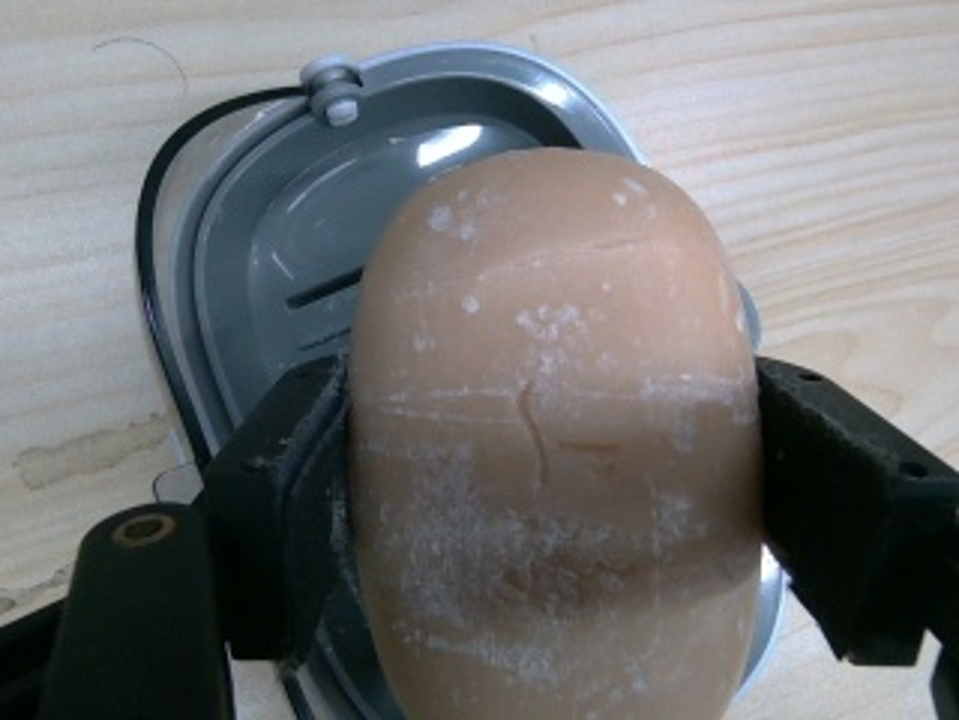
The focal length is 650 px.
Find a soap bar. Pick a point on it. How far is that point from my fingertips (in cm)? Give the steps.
Where the fingertips would meet: pixel (547, 403), depth ≈ 11.4 cm
Soap bar: pixel (555, 424), depth ≈ 7.8 cm
Ahead = object depth − fingertip depth = 7.8 − 11.4 = -3.6 cm
Right of the fingertips ≈ -0.2 cm
Down from the fingertips ≈ 0.0 cm
Straight-line distance = √(ahead² + right² + down²) = √((-3.6)² + (-0.2)² + 0.0²) = 3.6 cm
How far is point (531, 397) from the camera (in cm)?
7.8
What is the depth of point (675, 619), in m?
0.080
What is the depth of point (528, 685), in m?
0.079
